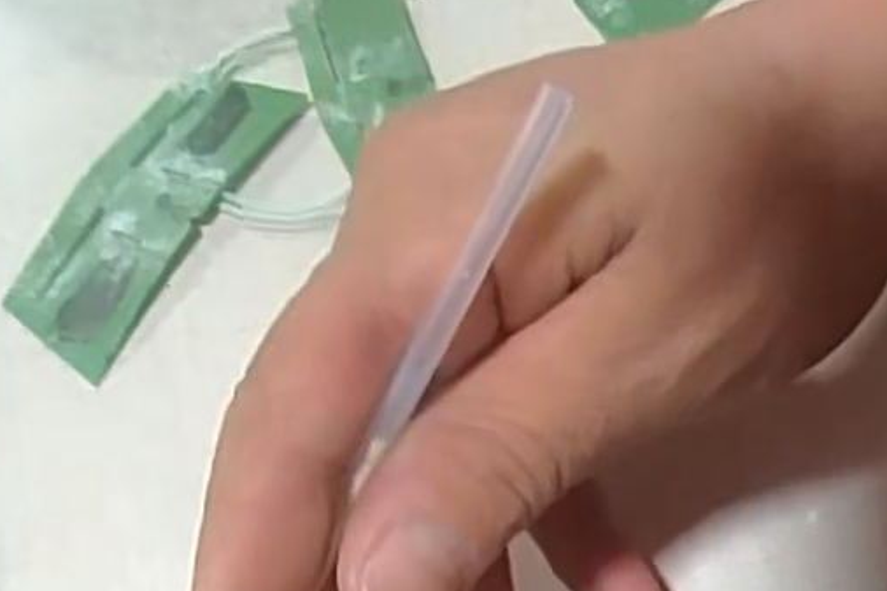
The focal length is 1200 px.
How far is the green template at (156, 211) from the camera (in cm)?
25.3
